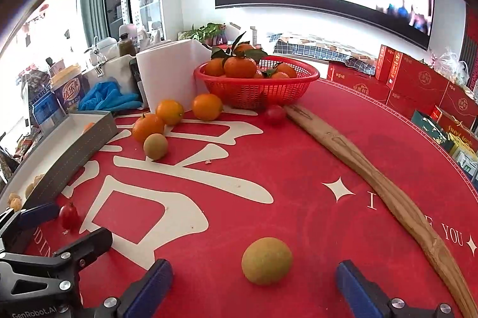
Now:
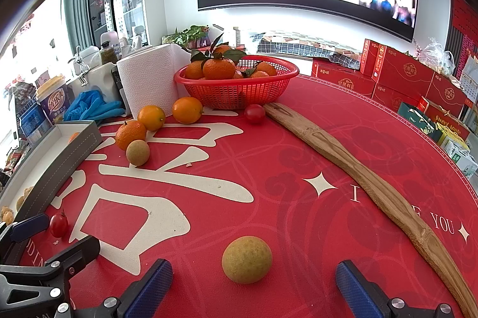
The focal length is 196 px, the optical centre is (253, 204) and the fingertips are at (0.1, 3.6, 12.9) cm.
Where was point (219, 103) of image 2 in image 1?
[239, 102]
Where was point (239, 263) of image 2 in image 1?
[260, 265]
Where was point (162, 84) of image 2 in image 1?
[182, 79]
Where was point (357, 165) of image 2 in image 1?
[374, 172]
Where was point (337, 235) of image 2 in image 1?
[354, 241]
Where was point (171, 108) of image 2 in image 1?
[190, 104]
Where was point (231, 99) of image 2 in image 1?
[252, 98]
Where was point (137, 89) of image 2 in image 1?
[156, 83]
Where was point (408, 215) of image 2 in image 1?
[421, 225]
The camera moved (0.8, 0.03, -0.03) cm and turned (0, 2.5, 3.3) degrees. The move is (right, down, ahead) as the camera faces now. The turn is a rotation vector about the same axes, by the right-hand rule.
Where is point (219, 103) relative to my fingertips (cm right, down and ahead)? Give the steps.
In image 1: (239, 102)
Lens distortion: too large to triangulate
Depth ≈ 21.4 cm
Right of the camera ≈ -4.1 cm
Down from the camera ≈ -12.3 cm
Offset = (right, down, depth) − fingertips = (-4.1, -12.3, 21.4) − (0.1, 3.6, 12.9) = (-4.2, -15.9, 8.5) cm
Would closing now pinch that exact spot? no
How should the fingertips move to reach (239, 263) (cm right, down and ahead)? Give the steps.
In image 1: (260, 265)
Lens distortion: small
Without the rotation = (260, 265) rotated by (0, -2.5, -3.3) degrees = (255, 265)
Disparity in x = 255 − 239 = 16 px
Pixels from centre = 255 − 253 = 2 px
Depth = (focal length × move right − pixels from centre × move ahead) / disparity = (196 × 0.8 − 2 × (-0.03)) / 16 = (156.8 − (-0.06)) / 16 = 156.86 / 16 = 9.8 cm
Right of the camera = (x − centre x) × depth / focal length = (239 − 253) × 9.8 / 196 = -0.7 cm
Down from the camera = (y − centre y) × depth / focal length = (263 − 204) × 9.8 / 196 = 3.0 cm
Offset = (right, down, depth) − fingertips = (-0.7, 3.0, 9.8) − (0.1, 3.6, 12.9) = (-0.8, -0.6, -3.1) cm
Would closing now pinch that exact spot? maybe
